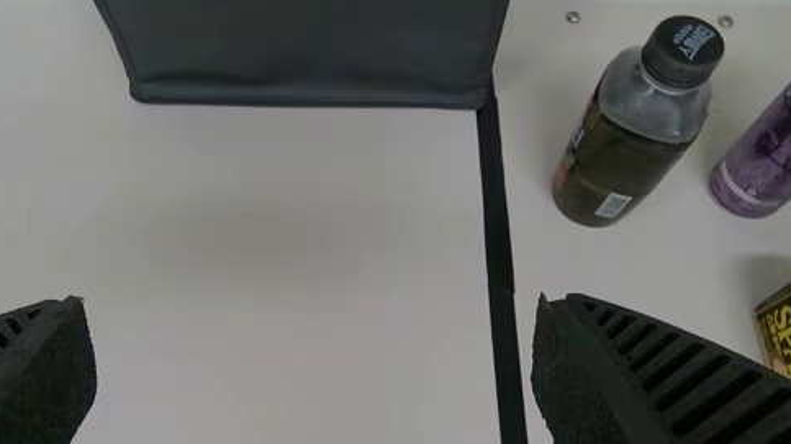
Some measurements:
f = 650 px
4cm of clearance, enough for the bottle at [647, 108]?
No
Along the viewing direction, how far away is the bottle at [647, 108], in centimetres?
It's roughly 38.2cm from the lens.
